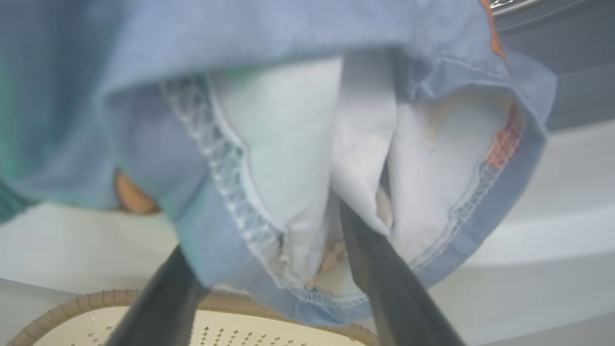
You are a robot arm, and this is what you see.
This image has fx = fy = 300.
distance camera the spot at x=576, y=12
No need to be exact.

11 cm

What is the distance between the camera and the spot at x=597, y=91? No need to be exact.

10 cm

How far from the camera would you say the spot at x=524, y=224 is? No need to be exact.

16 cm

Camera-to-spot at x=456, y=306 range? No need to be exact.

24 cm

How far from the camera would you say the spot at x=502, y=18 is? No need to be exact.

13 cm

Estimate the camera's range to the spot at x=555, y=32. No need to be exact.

11 cm

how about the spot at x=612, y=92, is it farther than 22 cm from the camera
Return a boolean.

false

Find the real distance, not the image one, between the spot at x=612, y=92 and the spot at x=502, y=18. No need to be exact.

5 cm

